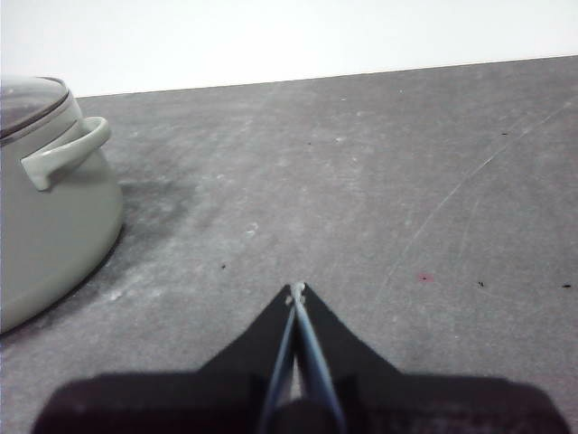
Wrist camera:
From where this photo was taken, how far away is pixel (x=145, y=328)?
29.4 centimetres.
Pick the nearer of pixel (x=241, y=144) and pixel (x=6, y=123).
Pixel (x=6, y=123).
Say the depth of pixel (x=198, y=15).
74.6 centimetres.
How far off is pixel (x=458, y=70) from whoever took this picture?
67.1 centimetres.
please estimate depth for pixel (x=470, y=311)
26.5 centimetres.
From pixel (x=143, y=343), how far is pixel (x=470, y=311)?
22.0 centimetres.
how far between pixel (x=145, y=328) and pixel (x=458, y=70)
61.9 centimetres.
